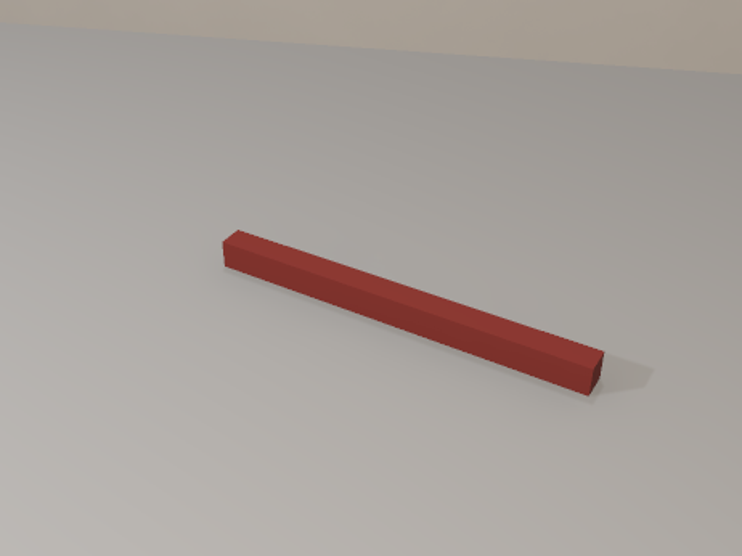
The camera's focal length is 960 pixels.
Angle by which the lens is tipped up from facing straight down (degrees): 55°
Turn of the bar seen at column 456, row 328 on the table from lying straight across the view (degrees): 30°
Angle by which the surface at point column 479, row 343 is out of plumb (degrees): 0°
